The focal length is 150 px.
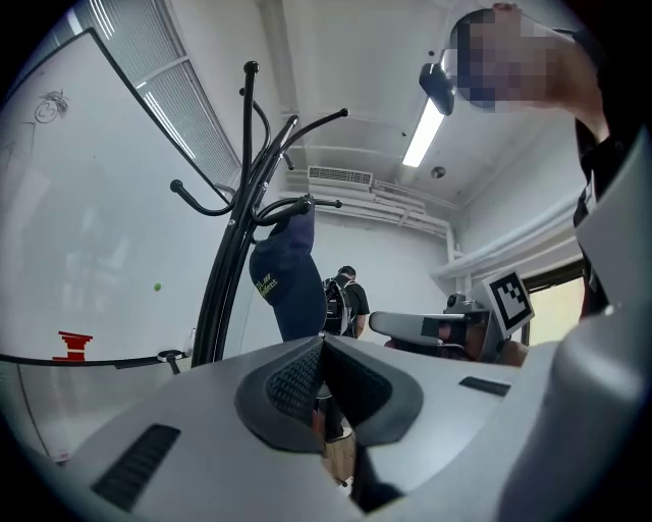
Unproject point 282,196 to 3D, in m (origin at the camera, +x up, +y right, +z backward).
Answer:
(0.999, -0.652, -2.232)

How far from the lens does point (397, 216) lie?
7.303 feet

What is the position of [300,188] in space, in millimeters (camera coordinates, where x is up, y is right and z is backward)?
(1238, -423, -2456)

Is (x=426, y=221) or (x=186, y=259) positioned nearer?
(x=186, y=259)

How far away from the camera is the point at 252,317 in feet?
6.22

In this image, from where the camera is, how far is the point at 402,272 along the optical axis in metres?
2.25

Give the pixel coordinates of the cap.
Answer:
(283, 282)

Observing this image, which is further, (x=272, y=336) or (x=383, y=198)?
(x=383, y=198)

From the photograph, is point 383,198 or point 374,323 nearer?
point 374,323

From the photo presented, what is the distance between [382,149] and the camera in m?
1.81

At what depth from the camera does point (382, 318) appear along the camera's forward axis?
16.3 centimetres

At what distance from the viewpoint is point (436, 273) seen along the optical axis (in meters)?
2.17

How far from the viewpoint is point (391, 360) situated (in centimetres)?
6.9

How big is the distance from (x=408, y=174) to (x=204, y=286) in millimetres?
2725

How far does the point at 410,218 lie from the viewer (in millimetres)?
2202

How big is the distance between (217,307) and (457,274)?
2755 mm

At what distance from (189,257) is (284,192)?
1943 millimetres

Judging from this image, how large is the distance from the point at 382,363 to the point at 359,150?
225.1cm
